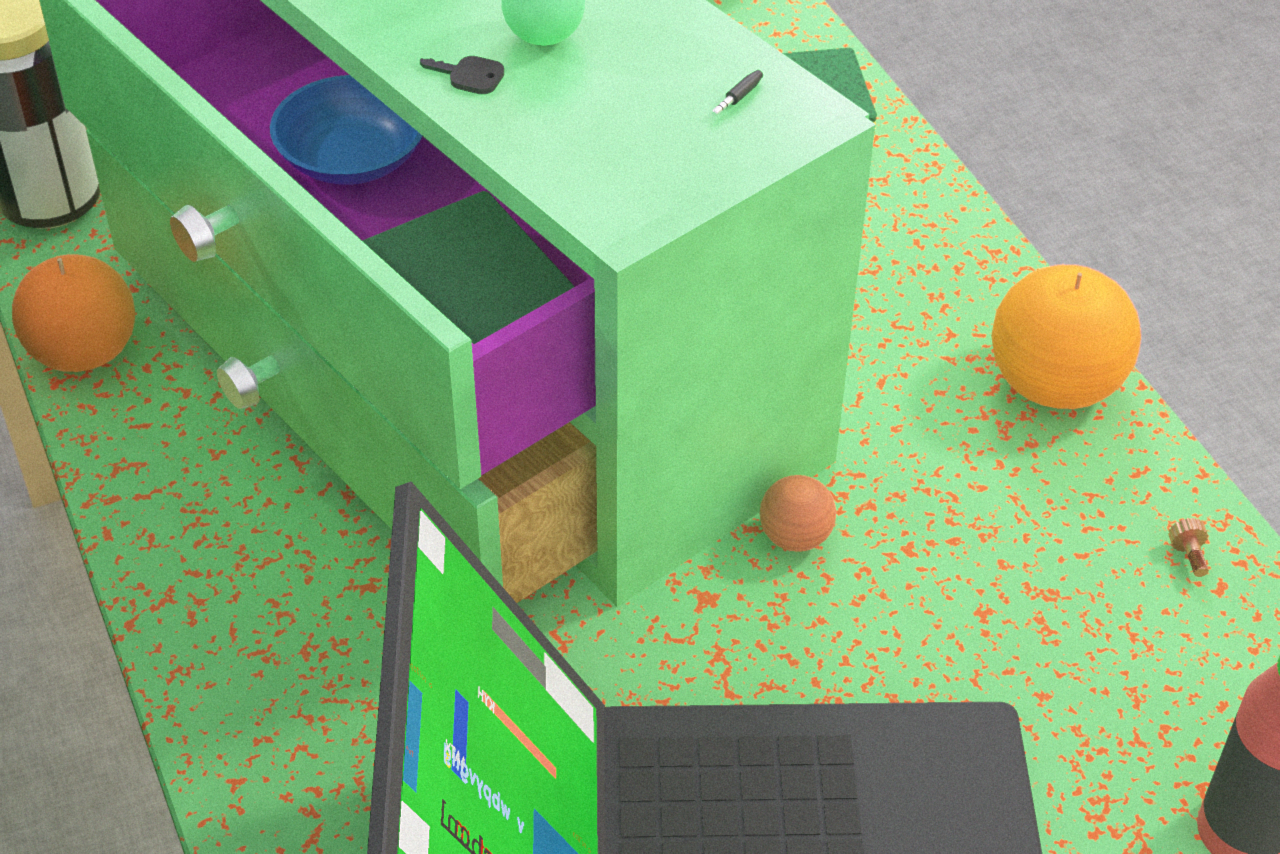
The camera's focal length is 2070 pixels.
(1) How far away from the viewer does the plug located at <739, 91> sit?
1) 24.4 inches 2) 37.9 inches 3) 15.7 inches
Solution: 2
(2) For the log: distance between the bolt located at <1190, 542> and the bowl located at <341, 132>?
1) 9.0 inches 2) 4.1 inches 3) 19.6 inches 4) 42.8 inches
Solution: 3
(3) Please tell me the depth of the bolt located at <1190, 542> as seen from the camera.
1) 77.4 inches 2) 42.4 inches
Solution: 2
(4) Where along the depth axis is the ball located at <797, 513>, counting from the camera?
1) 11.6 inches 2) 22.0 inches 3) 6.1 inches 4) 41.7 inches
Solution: 4
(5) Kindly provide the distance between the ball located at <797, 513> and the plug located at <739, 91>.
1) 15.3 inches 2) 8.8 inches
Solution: 2
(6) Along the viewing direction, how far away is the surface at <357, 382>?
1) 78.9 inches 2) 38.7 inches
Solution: 2
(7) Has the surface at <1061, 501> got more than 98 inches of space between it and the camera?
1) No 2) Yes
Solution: 1
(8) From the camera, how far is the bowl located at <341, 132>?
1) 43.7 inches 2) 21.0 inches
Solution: 1
